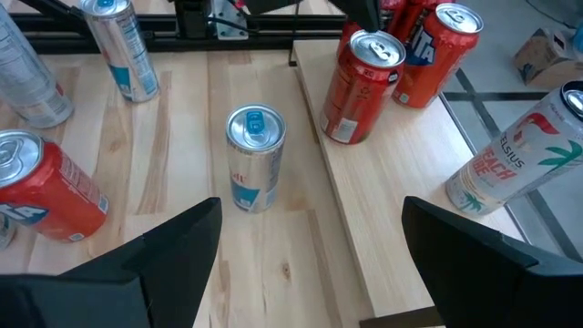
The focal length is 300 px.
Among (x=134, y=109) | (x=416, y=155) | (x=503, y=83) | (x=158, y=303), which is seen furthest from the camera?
(x=503, y=83)

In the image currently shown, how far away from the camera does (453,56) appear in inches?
13.07

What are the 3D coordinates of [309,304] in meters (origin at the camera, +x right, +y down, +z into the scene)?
(0.020, 0.150, 0.307)

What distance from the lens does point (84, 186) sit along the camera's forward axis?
0.278 metres

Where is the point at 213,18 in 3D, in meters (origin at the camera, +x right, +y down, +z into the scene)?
(-0.118, -0.221, 0.458)

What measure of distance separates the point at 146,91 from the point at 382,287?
381 millimetres

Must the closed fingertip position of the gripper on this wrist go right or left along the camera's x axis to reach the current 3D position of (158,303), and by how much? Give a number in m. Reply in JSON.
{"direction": "left", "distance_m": 0.039}

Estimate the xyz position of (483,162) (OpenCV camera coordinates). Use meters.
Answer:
(0.191, 0.002, 0.289)

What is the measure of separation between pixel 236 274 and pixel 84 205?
164mm

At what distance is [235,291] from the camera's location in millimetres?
306

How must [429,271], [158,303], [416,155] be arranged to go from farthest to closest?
[416,155] → [429,271] → [158,303]

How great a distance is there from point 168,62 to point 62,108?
163 mm

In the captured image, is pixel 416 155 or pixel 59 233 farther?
pixel 416 155

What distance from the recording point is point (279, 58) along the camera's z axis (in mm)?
503

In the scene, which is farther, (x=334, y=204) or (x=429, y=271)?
(x=334, y=204)

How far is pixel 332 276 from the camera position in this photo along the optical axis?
0.325 meters

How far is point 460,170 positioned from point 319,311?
8.49 inches

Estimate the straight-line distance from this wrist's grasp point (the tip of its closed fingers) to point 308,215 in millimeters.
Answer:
255

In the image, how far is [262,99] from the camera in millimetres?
450

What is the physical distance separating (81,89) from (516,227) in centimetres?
60.3

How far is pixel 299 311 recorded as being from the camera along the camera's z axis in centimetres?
30.3

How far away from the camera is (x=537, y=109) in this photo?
0.778ft

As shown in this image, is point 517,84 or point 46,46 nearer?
point 46,46

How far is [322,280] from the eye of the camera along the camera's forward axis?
322 mm

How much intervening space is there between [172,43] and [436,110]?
1.357 feet

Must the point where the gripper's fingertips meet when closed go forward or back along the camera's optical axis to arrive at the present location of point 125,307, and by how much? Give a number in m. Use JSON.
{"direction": "back", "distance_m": 0.056}

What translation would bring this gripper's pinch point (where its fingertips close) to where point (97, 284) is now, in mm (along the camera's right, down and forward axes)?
(-41, 1, -63)
